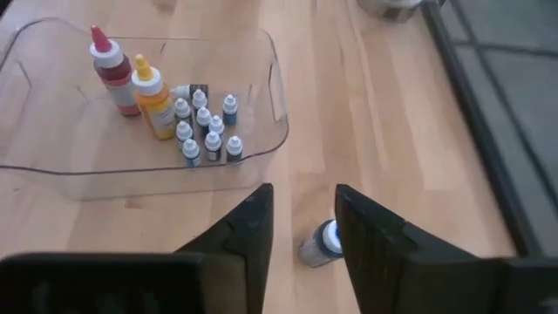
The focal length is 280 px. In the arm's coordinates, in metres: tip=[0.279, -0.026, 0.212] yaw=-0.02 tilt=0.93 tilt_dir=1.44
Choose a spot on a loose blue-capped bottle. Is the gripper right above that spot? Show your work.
Loose blue-capped bottle: pixel (322, 242)
Spot straight below the gripper: (258, 285)
Gap right in the picture ≈ 0.047 m
Gap up in the picture ≈ 0.026 m
Picture right, in the arm's axes = (cos(yaw), sin(yaw)) = (cos(-0.02), sin(-0.02)) = (1.000, -0.020)
Picture up, in the arm's axes = (-sin(yaw), cos(yaw)) = (0.020, 1.000)
Move = gap right · picture right + gap up · picture up = 0.047 · (1.000, -0.020) + 0.026 · (0.020, 1.000) = (0.048, 0.025) m
New position = tip + move = (0.279, -0.026) + (0.048, 0.025) = (0.327, -0.001) m
Distance to move = √(0.048² + 0.025²) = 0.054 m
Lined up (within 0.02 m)? 0.054 ≥ 0.02, so no
